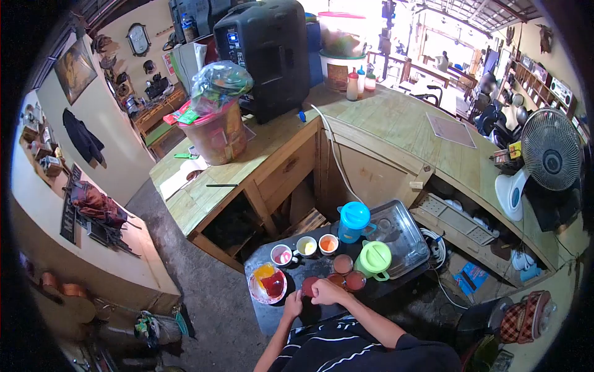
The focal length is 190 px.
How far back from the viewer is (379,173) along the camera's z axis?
0.905 metres

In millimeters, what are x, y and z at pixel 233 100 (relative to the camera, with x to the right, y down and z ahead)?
(-235, -284, 549)

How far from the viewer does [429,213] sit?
844mm

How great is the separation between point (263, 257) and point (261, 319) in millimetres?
275

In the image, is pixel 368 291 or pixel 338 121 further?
pixel 338 121

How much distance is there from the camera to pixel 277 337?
44.2cm

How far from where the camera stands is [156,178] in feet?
2.245

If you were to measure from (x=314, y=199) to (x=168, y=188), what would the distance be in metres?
0.936

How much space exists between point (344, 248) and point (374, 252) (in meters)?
0.222

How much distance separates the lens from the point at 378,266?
54.8cm

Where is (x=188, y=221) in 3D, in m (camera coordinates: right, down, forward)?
(-0.405, 0.119, 0.568)

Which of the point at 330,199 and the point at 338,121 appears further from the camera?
the point at 330,199

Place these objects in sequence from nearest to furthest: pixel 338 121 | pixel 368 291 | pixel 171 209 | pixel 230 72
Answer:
pixel 230 72 → pixel 171 209 → pixel 368 291 → pixel 338 121

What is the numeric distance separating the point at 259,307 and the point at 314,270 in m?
0.275

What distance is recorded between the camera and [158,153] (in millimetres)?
2046

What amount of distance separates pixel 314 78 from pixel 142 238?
1.929 meters

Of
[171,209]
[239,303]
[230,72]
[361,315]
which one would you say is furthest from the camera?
[239,303]

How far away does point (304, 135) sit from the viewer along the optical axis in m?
0.826

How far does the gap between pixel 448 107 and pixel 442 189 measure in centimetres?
169.6

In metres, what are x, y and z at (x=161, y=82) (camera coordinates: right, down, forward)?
(-2.379, -1.725, 2.121)

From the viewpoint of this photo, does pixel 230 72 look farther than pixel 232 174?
No

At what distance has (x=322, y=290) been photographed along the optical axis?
1.696 feet

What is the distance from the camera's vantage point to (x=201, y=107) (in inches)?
19.11
